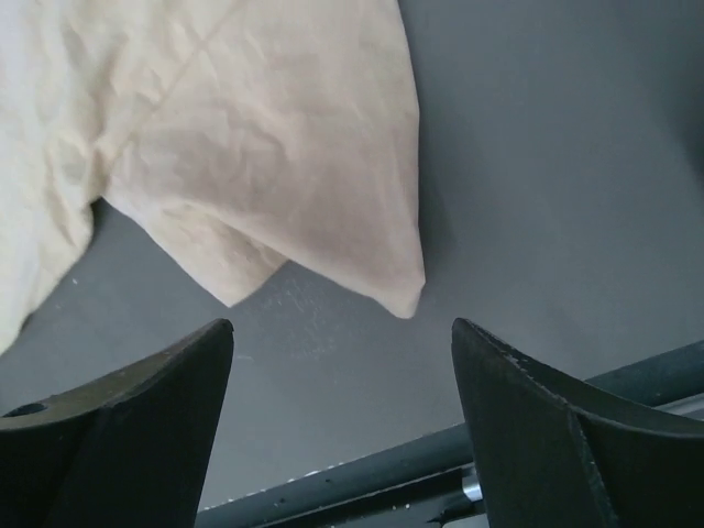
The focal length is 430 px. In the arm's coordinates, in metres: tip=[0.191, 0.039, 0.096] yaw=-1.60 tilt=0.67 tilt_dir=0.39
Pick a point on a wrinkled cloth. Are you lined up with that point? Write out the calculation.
Wrinkled cloth: pixel (248, 127)
Spot straight below the gripper: (387, 272)
Offset right in the image ~ -0.075 m
Offset up in the image ~ 0.069 m
Image right, in the arm's axes = (cos(yaw), sin(yaw)) = (cos(-1.60), sin(-1.60)) = (-0.029, -1.000)
Image up, in the arm's axes = (-sin(yaw), cos(yaw)) = (1.000, -0.029)
Move = offset right * image right + offset up * image up = -0.075 * (-0.029, -1.000) + 0.069 * (1.000, -0.029) = (0.071, 0.073) m
New position = tip + move = (0.191, 0.039) + (0.071, 0.073) = (0.262, 0.112) m
Length of the move = sqrt(0.071**2 + 0.073**2) = 0.102 m
Lined up (within 0.02 m)? 0.102 >= 0.02, so no
